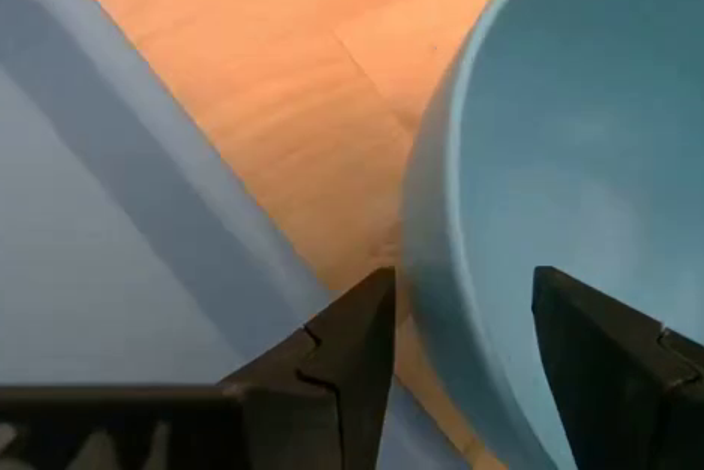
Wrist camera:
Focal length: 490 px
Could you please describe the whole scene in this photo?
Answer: Two black gripper jaws reach in from the bottom of the view, with the rim of a smooth blue-green bowl between them. The bowl is on a light wooden surface. To the left is a flat, pale grey-blue item with a darker band running diagonally across it.
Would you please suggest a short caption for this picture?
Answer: Gripper jaws around a bowl's rim
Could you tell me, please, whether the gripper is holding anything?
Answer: The jaws are open on either side of the bowl's rim, and they don't appear to be gripping it.
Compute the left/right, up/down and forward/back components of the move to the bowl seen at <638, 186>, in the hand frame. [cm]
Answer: Right: 6.8 cm, up: 0.1 cm, forward: 6.5 cm.
